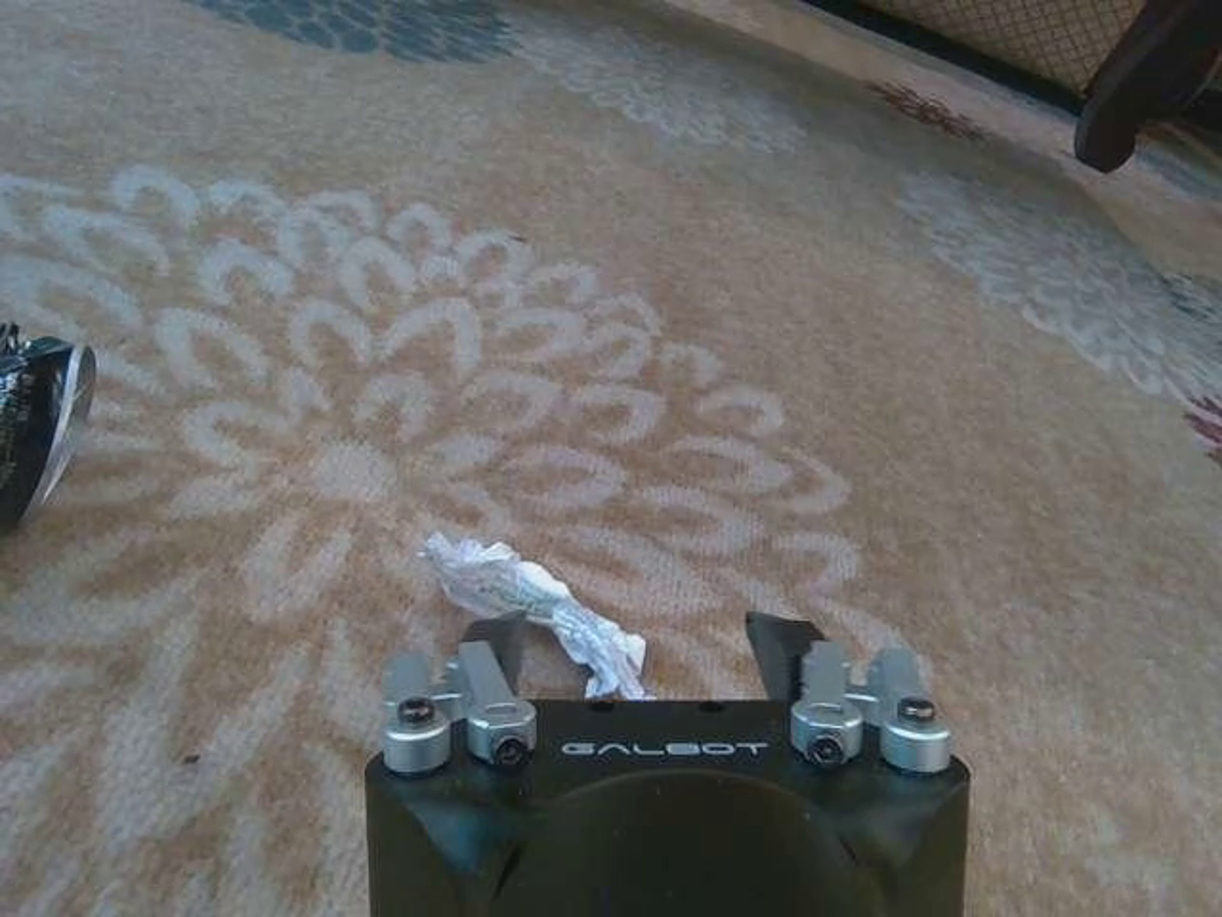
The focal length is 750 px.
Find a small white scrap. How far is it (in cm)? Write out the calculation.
Pixel: (489, 581)
Edge pixels: (430, 536), (642, 686)
Apparent span = sqrt((642 - 430)^2 + (686 - 536)^2) = 260 px
Actual span: about 8.5 cm
Depth = focal length * actual span / apparent span = 750 * 8.5 / 260 = 24.5 cm
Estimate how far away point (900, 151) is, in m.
0.886
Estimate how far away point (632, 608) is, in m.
0.271
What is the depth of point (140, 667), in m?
0.203
